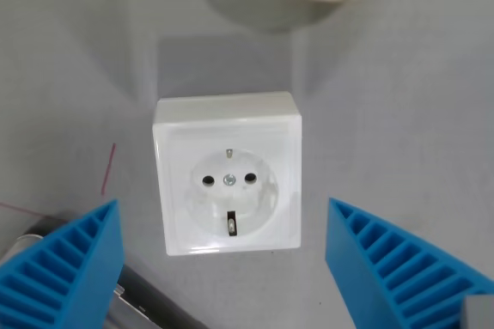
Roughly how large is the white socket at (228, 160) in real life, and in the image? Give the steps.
Real size ≈ 7.4 cm
Opposite edges: (225, 95), (234, 251)
Size in the image = sqrt((234 - 225)^2 + (251 - 95)^2) = 156 px
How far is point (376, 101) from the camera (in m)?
0.254
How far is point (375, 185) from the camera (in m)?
0.272
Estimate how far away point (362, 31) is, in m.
0.240
